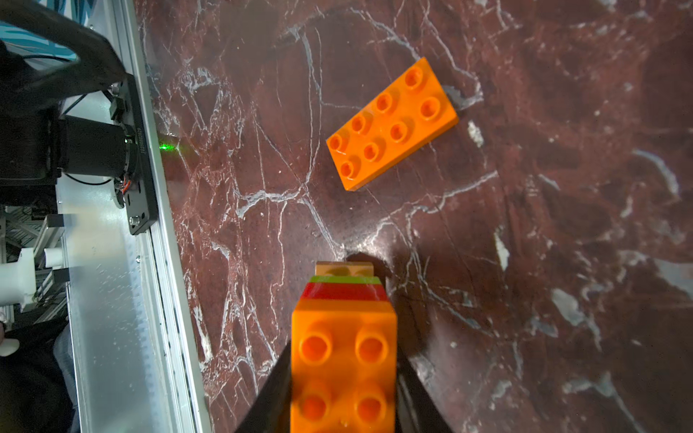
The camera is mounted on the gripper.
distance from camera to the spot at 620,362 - 8.4 centimetres.
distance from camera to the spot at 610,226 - 8.5 centimetres.
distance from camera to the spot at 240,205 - 19.4 centimetres.
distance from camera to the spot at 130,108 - 29.2 centimetres.
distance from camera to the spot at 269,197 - 17.7 centimetres.
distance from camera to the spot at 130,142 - 28.2 centimetres.
